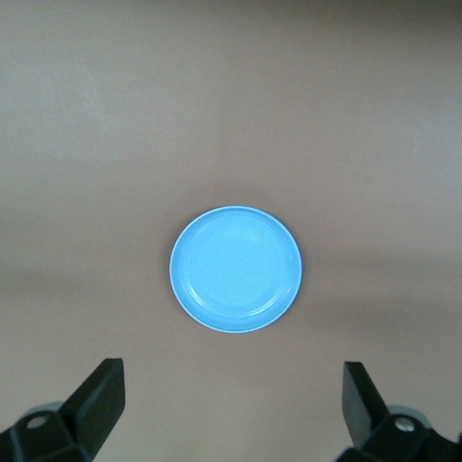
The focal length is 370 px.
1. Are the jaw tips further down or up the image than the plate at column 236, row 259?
down
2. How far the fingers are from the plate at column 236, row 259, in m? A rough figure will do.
0.41
